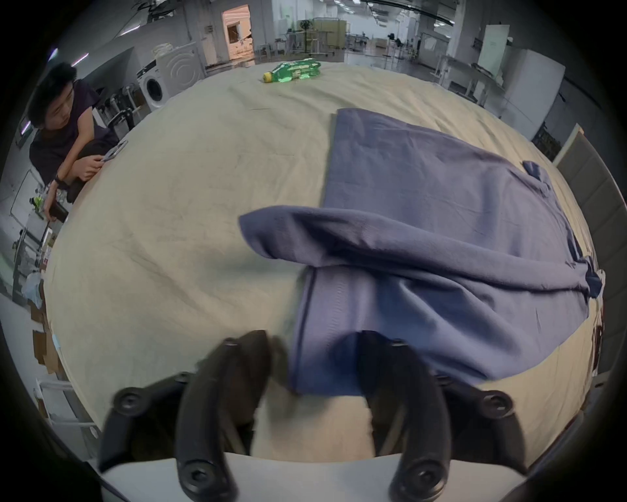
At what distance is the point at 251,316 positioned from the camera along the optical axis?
106 millimetres

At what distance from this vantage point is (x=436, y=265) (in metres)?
0.105

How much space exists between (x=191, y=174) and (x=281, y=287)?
16.5 centimetres

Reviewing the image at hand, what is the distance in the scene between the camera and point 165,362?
0.088 metres

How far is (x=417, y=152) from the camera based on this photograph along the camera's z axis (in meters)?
0.168

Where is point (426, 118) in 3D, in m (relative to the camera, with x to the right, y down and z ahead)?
(0.191, -0.225, 0.222)

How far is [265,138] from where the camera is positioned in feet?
0.601

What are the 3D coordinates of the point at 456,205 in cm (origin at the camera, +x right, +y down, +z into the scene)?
(13.3, -4.3, 13.7)

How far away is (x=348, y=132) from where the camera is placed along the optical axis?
18.3cm

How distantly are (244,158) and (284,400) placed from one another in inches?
8.24

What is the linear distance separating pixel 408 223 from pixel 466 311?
8.0 centimetres

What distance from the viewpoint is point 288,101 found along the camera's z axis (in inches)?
9.33

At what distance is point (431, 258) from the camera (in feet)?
0.341

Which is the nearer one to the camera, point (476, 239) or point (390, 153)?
point (476, 239)

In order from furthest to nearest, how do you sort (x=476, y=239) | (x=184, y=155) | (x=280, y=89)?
(x=280, y=89) → (x=184, y=155) → (x=476, y=239)

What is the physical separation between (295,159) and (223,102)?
0.286 meters

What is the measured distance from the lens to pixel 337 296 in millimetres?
118

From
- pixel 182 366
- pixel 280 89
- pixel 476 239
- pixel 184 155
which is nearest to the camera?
pixel 182 366

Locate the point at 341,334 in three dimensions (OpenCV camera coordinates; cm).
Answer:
(1.7, 5.1, 10.6)

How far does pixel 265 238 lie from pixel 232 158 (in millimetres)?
129

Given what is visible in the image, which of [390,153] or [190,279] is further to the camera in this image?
[390,153]

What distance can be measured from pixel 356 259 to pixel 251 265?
0.069 metres

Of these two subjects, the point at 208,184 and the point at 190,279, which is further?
the point at 208,184
